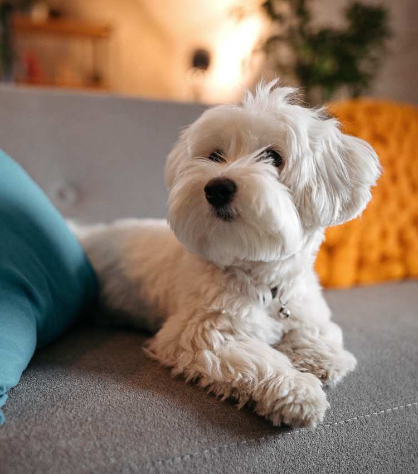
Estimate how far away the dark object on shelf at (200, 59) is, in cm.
135.7
